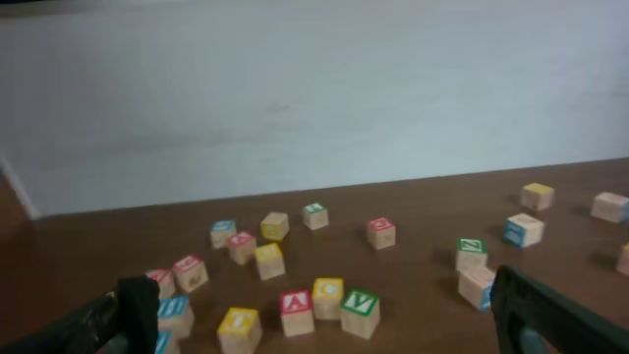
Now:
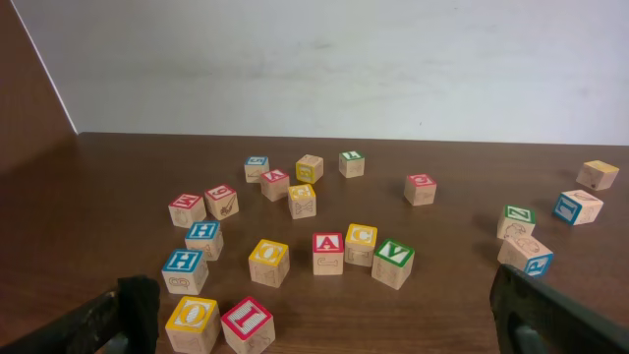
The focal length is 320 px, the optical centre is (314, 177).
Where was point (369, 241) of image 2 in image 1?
[335, 294]
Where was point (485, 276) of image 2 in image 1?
[449, 311]
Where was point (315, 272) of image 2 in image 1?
[287, 334]
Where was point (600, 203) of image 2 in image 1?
[541, 223]
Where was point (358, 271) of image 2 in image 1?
[329, 326]
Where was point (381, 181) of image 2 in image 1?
[345, 229]
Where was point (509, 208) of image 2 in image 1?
[462, 241]
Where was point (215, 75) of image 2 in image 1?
[175, 145]
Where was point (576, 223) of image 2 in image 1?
[525, 245]
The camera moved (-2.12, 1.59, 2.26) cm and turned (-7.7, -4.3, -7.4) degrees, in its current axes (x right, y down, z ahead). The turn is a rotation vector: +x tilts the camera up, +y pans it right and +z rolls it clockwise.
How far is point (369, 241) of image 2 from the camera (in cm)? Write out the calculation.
In image 1: (335, 294)
Lens distortion: small
With the camera's turn undone = (335, 294) rotated by (7.7, 4.3, 7.4) degrees = (346, 251)
Shift in x = 346 - 369 = -23 px
Pixels from centre = 346 - 314 = 32 px
Depth = (focal length * move right - pixels from centre * move ahead) / shift = (320 * (-2.12) - 32 * 2.26) / (-23) = (-678.4 - 72.32) / (-23) = -750.72 / (-23) = 32.6 cm
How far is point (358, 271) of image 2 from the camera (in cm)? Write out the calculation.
In image 1: (329, 326)
Lens distortion: small
With the camera's turn undone = (329, 326) rotated by (7.7, 4.3, 7.4) degrees = (336, 279)
Shift in x = 336 - 358 = -22 px
Pixels from centre = 336 - 314 = 22 px
Depth = (focal length * move right - pixels from centre * move ahead) / shift = (320 * (-2.12) - 22 * 2.26) / (-22) = (-678.4 - 49.72) / (-22) = -728.12 / (-22) = 33.1 cm
